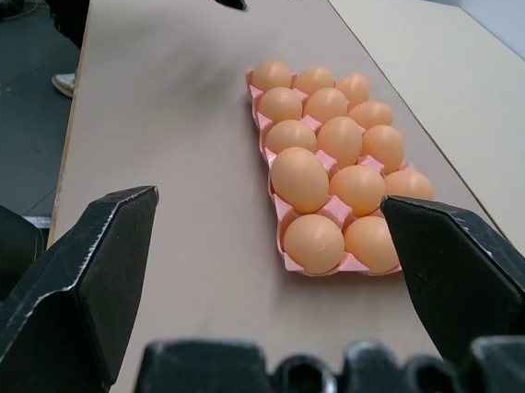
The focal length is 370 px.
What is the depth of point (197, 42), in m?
0.437
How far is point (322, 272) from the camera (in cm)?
22.7
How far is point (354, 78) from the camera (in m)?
0.380
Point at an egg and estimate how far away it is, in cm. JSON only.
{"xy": [313, 239], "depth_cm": 22.9}
